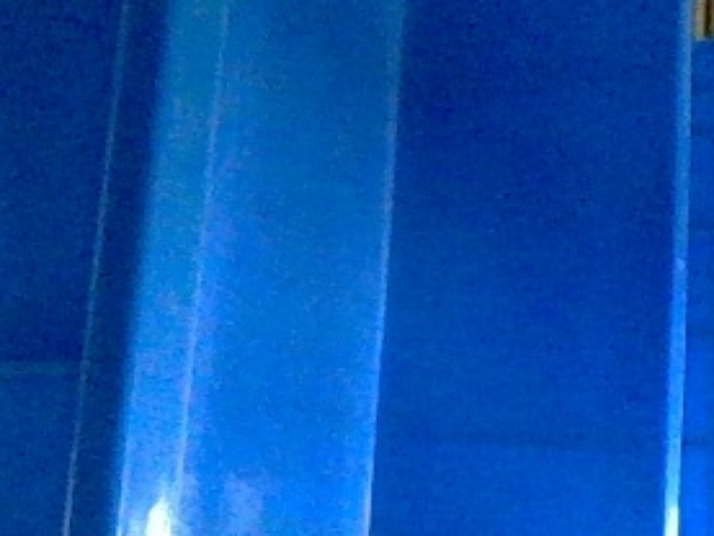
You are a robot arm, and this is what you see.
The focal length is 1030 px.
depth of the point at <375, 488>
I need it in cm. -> 52.7 cm from the camera.
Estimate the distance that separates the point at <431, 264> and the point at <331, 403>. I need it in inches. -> Approximately 3.7 in.
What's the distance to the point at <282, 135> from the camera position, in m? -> I'd say 0.491 m.
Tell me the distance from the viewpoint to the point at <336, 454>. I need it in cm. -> Close to 50.2 cm.
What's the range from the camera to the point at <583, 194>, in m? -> Approximately 0.507 m.
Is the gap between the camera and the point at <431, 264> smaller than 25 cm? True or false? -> false
